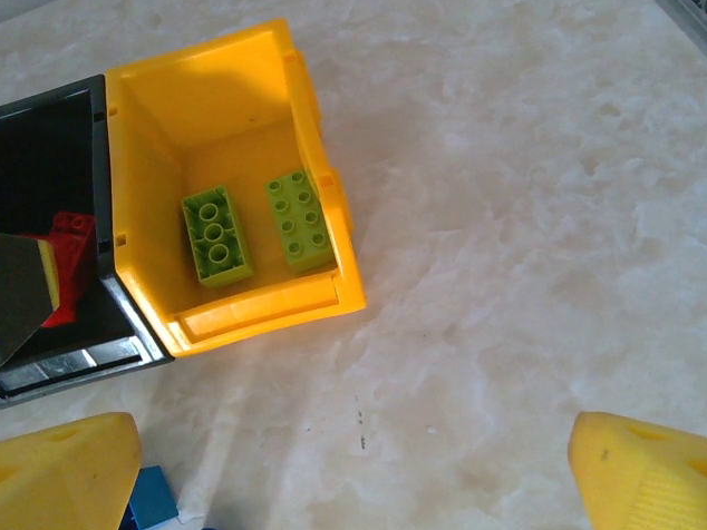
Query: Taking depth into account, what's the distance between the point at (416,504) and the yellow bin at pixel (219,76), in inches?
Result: It comes to 11.4 inches.
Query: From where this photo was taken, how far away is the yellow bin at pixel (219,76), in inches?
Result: Its depth is about 11.3 inches.
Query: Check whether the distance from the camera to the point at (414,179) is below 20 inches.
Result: Yes
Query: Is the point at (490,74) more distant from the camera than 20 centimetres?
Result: Yes
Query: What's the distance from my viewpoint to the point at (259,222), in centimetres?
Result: Maybe 31.1 centimetres.
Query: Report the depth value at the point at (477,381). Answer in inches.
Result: Its depth is about 10.2 inches.
